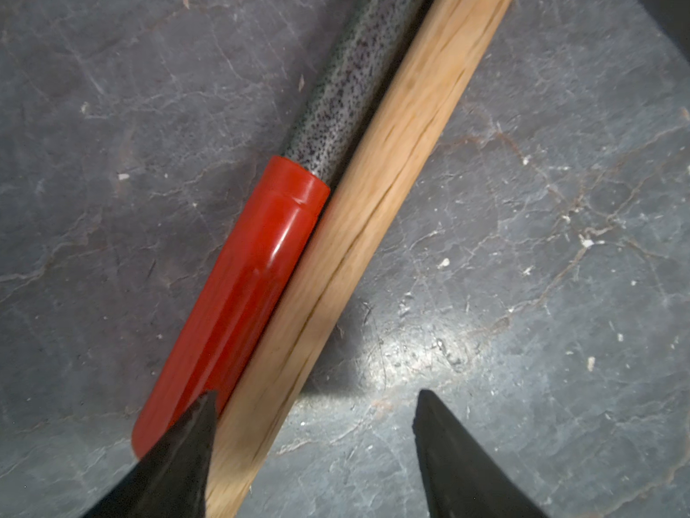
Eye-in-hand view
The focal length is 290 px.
- If the red grip at (256,275) were shoved sideways into the longer wooden-handled hoe at (391,175), which side of the red grip at (256,275) would take the hit, left or right, as the camera sees it?
- Right
- Imagine a barrier running down the left edge of the frame. Which would be nearer to it sideways, the red grip at (256,275) or the longer wooden-handled hoe at (391,175)?
- The red grip
- Were the photo printed and hung upside down on a wall, which of the red grip at (256,275) or the longer wooden-handled hoe at (391,175) would be seen nearer the floor?
- The longer wooden-handled hoe
- If each object's y is its pixel distance from the top edge of the image, which is nearer zero, the red grip at (256,275) or the longer wooden-handled hoe at (391,175)?
- The longer wooden-handled hoe
